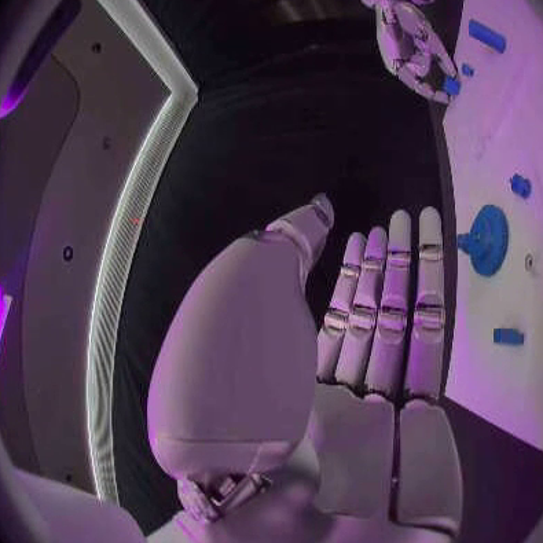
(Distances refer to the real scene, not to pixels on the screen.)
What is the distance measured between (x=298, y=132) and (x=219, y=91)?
3.023 feet

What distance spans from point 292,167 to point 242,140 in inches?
13.92

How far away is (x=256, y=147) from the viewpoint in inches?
31.89

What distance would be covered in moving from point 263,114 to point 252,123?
2.64 inches

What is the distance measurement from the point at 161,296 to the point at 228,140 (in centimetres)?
74.6

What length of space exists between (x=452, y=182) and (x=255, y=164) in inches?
29.31

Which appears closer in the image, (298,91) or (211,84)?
(298,91)

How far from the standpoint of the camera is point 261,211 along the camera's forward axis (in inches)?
27.99

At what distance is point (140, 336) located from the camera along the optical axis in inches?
36.78

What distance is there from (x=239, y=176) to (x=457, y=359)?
0.88 m

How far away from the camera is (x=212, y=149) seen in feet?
3.18

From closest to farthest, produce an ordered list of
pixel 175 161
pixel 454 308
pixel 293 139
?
pixel 454 308, pixel 293 139, pixel 175 161

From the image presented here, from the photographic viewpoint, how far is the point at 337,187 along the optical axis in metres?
0.58

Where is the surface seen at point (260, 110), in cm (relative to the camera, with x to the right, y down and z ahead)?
(-7.8, -69.2, 87.0)

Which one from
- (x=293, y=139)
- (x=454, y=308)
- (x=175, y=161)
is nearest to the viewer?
(x=454, y=308)

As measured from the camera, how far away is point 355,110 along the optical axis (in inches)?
24.07

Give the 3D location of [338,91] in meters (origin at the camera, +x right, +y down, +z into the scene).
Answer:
(0.290, -0.677, 0.676)

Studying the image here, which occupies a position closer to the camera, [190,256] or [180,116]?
[190,256]

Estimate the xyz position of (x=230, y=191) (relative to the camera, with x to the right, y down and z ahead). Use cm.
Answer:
(-19.1, -28.8, 81.5)

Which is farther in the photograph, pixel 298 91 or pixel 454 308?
pixel 298 91

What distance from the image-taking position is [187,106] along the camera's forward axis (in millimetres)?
1329

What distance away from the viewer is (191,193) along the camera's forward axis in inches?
37.50

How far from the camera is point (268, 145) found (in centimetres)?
77.9
